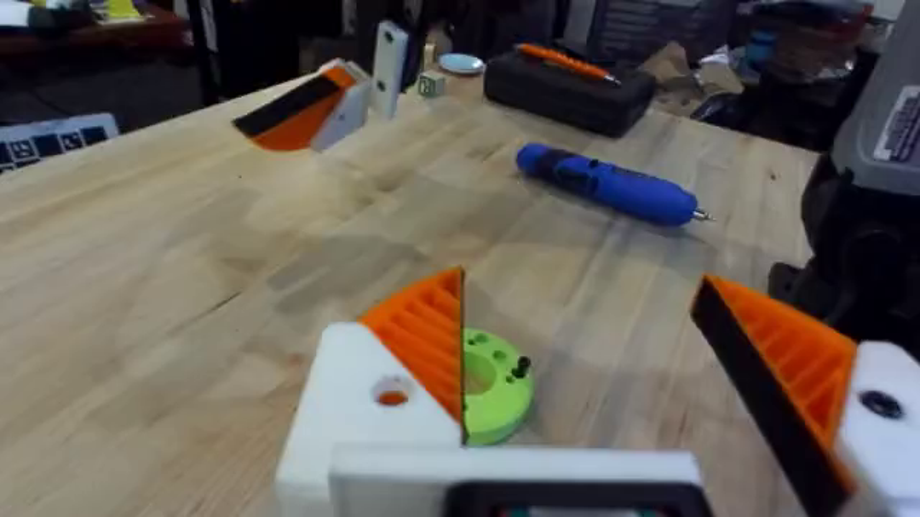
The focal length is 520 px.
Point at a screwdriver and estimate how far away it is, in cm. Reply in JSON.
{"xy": [611, 184], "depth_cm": 57.2}
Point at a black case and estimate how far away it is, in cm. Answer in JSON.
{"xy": [568, 86], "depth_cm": 74.8}
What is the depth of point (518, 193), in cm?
60.0
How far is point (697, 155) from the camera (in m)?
0.747
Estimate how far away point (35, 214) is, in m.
0.472
